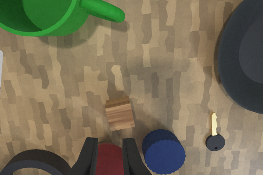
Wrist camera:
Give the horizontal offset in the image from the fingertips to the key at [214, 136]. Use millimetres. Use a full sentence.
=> The TCP must translate sideways to align with the key at [214, 136], by 132 mm to the right.
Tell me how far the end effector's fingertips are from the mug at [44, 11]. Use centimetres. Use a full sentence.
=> The distance separating the mug at [44, 11] from the fingertips is 15.7 cm.
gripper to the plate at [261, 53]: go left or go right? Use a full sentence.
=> Horizontally, the plate at [261, 53] is offset from the gripper to the right.
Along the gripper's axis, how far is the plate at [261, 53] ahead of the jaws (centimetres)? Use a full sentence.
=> The forward offset of the plate at [261, 53] from the gripper's fingertips along the gripper's pointing direction is 9.3 cm.
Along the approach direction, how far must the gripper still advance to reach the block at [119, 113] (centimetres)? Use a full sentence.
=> The approach-axis offset between the TCP and the block at [119, 113] is 7.0 cm.
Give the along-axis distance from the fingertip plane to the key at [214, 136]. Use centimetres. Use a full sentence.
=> Depth-wise, along the approach, the key at [214, 136] lies in front of the fingers by 9.5 cm.
